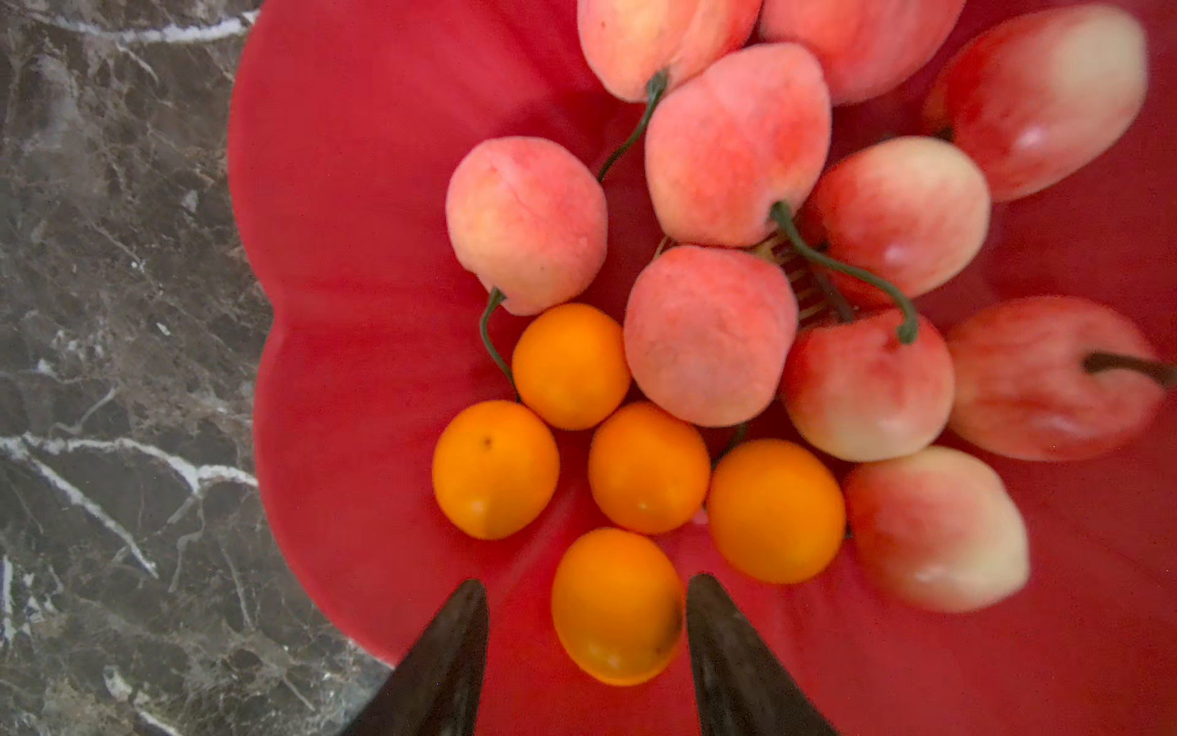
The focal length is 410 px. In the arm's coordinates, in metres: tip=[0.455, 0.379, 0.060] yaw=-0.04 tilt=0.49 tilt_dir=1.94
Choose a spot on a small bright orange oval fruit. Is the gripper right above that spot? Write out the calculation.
Small bright orange oval fruit: pixel (615, 586)
Spot straight below the gripper: (589, 601)
Error right in the picture ≈ 0.006 m
Error up in the picture ≈ 0.003 m
Picture right, in the arm's axes = (cos(yaw), sin(yaw)) = (cos(-0.04), sin(-0.04)) = (0.999, -0.040)
Picture up, in the arm's axes = (-sin(yaw), cos(yaw)) = (0.040, 0.999)
Move = error right · picture right + error up · picture up = 0.006 · (0.999, -0.040) + 0.003 · (0.040, 0.999) = (0.006, 0.003) m
Goal = tip + move = (0.455, 0.379) + (0.006, 0.003) = (0.461, 0.382) m
Length of the move = √(0.006² + 0.003²) = 0.007 m
Lined up (within 0.02 m)? 0.007 < 0.02, so yes
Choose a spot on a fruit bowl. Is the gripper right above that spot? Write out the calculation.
Fruit bowl: pixel (374, 88)
Spot straight below the gripper: (589, 601)
Error right in the picture ≈ -0.056 m
Error up in the picture ≈ 0.115 m
Picture right, in the arm's axes = (cos(yaw), sin(yaw)) = (cos(-0.04), sin(-0.04)) = (0.999, -0.040)
Picture up, in the arm's axes = (-sin(yaw), cos(yaw)) = (0.040, 0.999)
Move = error right · picture right + error up · picture up = -0.056 · (0.999, -0.040) + 0.115 · (0.040, 0.999) = (-0.051, 0.117) m
Goal = tip + move = (0.455, 0.379) + (-0.051, 0.117) = (0.404, 0.496) m
Length of the move = √((-0.051)² + 0.117²) = 0.128 m
Lined up (within 0.02 m)? 0.128 ≥ 0.02, so no
